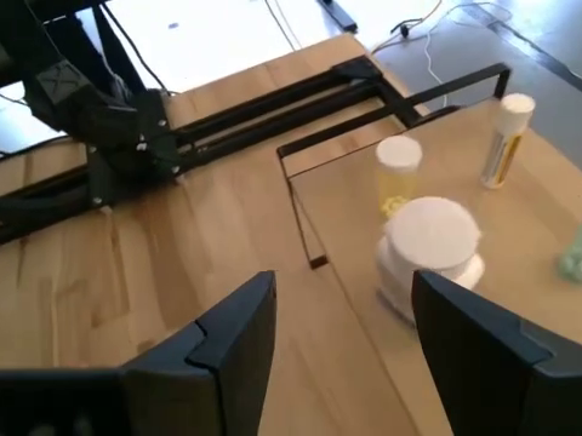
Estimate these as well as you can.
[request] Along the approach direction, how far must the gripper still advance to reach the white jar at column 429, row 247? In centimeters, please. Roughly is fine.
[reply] about 6 centimeters
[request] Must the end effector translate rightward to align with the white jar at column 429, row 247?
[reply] yes
